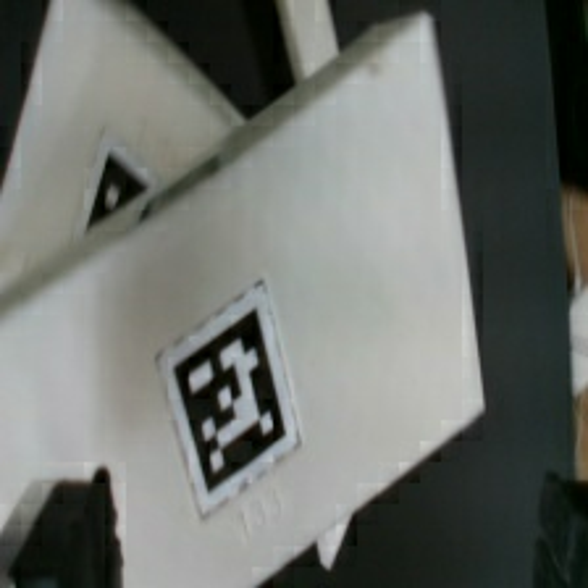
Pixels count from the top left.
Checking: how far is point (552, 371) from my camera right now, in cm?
Approx. 33.3 centimeters
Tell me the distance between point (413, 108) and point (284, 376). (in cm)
Approx. 4.5 centimeters
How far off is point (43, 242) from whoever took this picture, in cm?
Approx. 11.1 centimeters
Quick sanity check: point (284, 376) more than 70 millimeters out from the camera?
Yes
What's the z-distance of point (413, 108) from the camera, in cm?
Approx. 9.3 centimeters
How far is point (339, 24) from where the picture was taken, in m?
Approx. 0.253 meters
